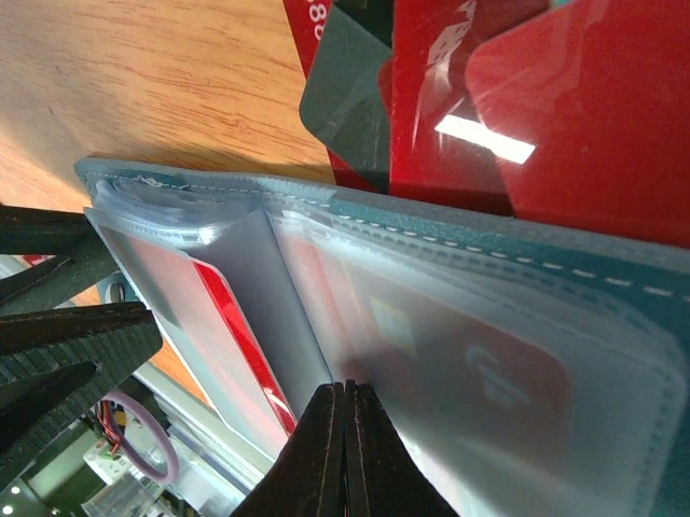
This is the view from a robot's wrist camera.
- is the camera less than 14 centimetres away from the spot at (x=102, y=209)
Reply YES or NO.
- YES
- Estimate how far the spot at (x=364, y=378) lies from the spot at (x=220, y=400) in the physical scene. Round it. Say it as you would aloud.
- seven centimetres
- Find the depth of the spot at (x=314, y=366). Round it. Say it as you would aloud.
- ten centimetres
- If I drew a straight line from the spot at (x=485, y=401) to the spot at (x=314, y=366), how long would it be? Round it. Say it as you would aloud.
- five centimetres
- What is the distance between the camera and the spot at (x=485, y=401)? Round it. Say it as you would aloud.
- six centimetres
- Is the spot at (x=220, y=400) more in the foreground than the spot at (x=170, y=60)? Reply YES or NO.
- NO
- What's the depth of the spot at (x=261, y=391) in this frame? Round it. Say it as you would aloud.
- eleven centimetres
